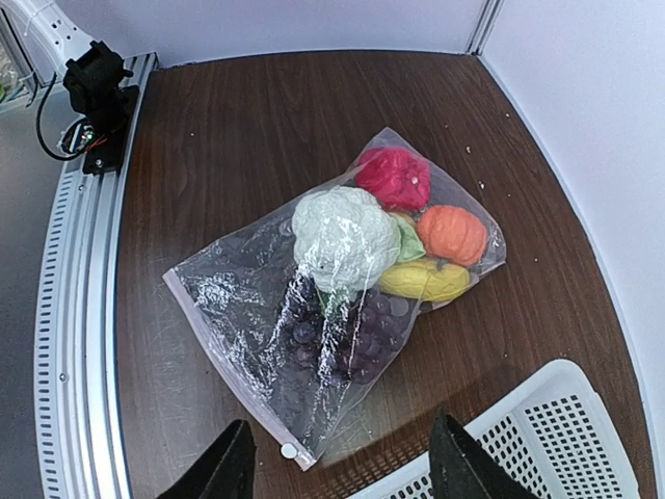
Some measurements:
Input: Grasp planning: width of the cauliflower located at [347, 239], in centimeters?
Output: roughly 10.0cm
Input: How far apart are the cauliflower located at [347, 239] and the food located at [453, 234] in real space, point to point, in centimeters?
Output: Approximately 11.0cm.
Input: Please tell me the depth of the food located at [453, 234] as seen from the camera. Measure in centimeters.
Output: It's roughly 34.5cm from the lens.
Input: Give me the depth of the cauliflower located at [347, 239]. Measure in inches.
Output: The camera is 12.8in from the cauliflower located at [347, 239].
